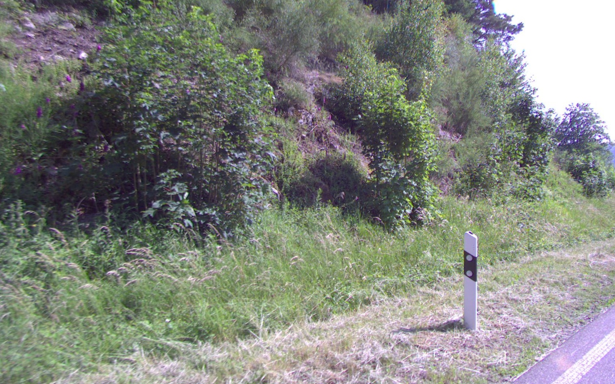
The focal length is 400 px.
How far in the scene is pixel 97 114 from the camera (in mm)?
6504

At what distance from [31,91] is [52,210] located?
7.92ft

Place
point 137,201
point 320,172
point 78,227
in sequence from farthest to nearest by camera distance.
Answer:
point 320,172 → point 137,201 → point 78,227

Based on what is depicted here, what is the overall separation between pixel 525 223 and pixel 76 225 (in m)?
9.56

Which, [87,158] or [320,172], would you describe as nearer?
[87,158]

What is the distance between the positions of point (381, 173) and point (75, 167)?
564 cm

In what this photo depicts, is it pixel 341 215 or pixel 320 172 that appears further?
pixel 320 172

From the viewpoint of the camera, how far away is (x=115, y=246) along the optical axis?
15.8 feet

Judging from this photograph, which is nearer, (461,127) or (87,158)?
(87,158)

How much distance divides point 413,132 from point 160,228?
5744mm

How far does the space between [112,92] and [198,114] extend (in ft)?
4.82

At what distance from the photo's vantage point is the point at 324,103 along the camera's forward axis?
1209 centimetres

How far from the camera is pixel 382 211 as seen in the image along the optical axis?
843 cm

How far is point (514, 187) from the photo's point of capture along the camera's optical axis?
13265 mm

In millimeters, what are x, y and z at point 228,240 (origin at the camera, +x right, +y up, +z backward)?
(-1192, -701, -6081)

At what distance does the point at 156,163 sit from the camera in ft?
21.1

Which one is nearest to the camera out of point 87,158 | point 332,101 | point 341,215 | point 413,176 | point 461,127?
point 87,158

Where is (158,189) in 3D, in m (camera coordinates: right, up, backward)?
(-1.99, 0.03, -5.40)

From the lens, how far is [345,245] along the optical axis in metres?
6.82

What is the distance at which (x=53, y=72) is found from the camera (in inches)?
281

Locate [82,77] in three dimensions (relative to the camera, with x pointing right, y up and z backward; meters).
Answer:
(-4.19, 2.06, -7.46)

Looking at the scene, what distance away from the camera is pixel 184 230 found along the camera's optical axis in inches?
223

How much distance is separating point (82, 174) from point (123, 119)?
113cm
